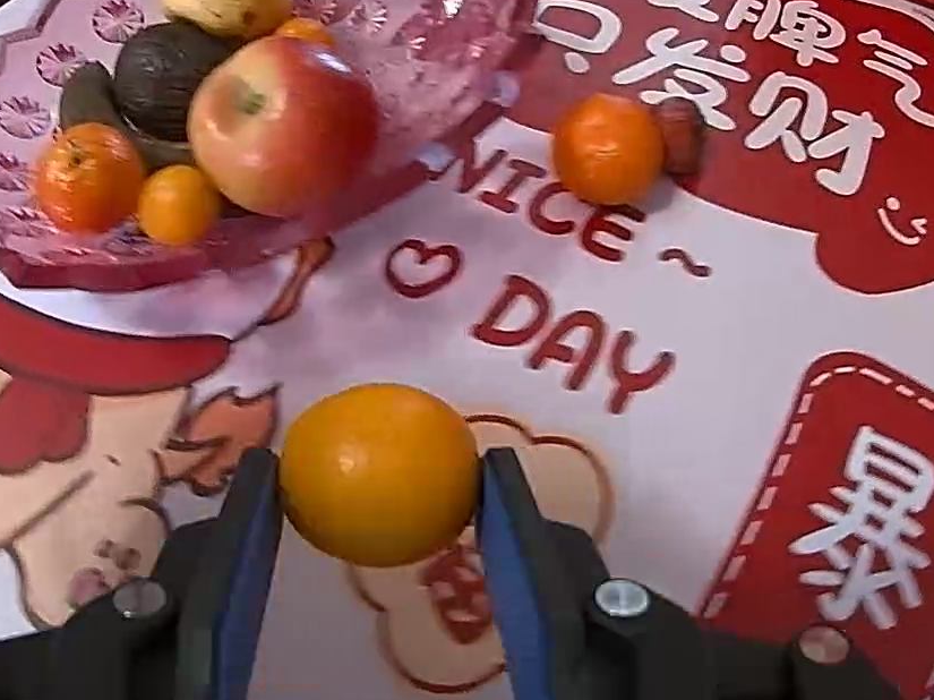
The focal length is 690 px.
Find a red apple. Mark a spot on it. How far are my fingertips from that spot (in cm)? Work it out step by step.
Where the fingertips would meet: at (383, 477), depth ~ 12.9 cm
Red apple: at (282, 127), depth ~ 23.1 cm
Forward = object depth - fingertip depth = 23.1 - 12.9 = 10.2 cm
Right of the fingertips ~ -3.4 cm
Down from the fingertips ~ -9.1 cm
Straight-line distance = sqrt(forward**2 + right**2 + down**2) = sqrt(10.2**2 + (-3.4)**2 + (-9.1)**2) = 14.1 cm
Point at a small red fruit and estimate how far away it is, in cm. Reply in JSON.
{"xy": [684, 136], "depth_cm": 26.5}
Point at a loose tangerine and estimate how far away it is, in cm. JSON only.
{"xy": [608, 150], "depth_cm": 25.6}
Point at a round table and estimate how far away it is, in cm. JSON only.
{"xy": [716, 413], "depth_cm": 21.7}
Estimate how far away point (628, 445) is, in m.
0.217
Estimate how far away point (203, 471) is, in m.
0.233
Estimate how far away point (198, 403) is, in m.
0.251
